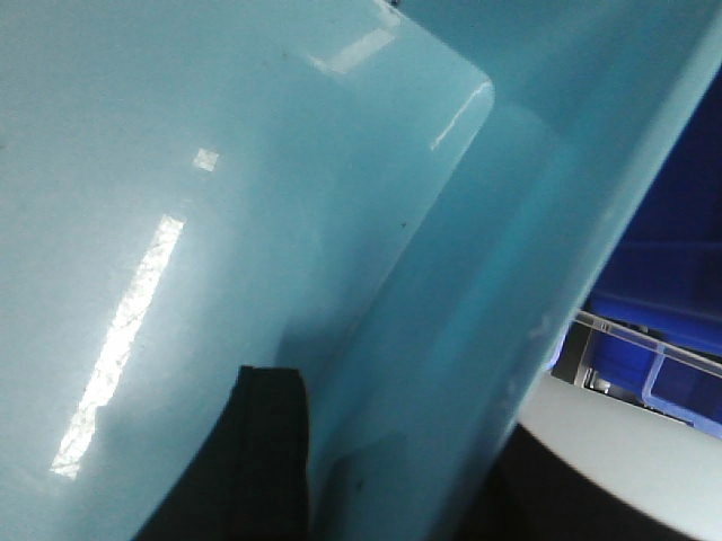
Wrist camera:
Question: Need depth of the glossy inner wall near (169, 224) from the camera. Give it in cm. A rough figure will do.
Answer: ~14 centimetres

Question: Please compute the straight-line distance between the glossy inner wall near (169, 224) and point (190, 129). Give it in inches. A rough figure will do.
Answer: ~1 inch

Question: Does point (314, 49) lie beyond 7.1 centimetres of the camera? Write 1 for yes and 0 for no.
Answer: 1

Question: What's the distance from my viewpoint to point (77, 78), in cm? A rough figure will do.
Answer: ~14 centimetres

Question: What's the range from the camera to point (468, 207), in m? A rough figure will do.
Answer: ~0.14 metres

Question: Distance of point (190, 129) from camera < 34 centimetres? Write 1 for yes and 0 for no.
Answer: 1

